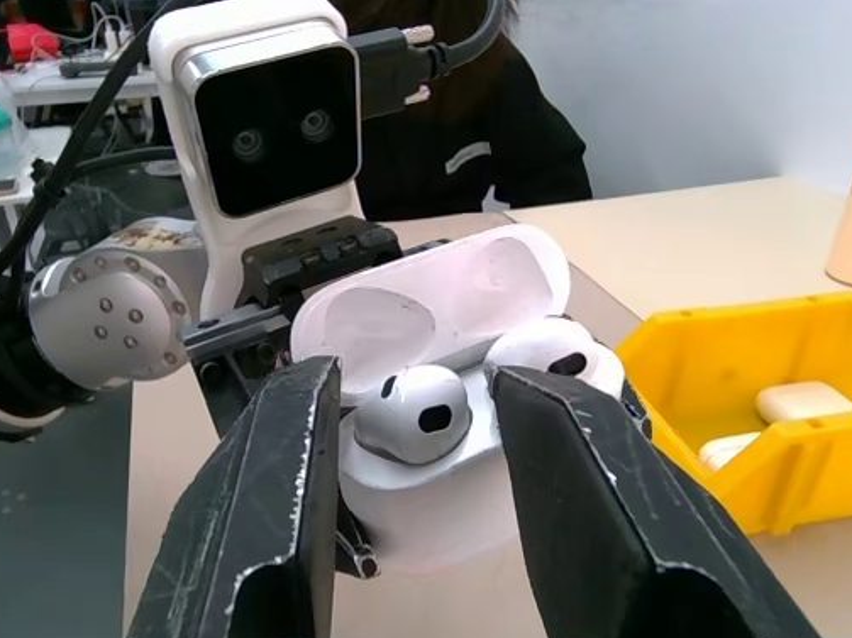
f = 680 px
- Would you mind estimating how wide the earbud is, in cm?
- 1.8 cm.
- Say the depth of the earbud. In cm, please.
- 10.6 cm.
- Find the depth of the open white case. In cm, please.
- 11.1 cm.
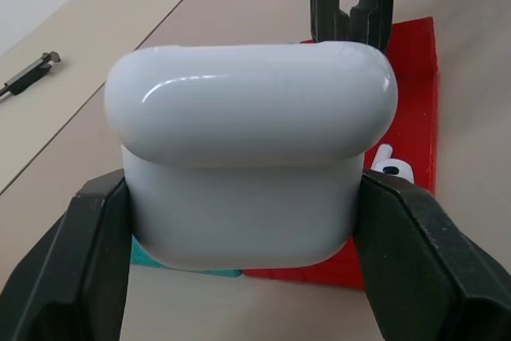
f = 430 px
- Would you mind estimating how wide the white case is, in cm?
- 4.7 cm.
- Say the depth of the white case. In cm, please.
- 7.5 cm.
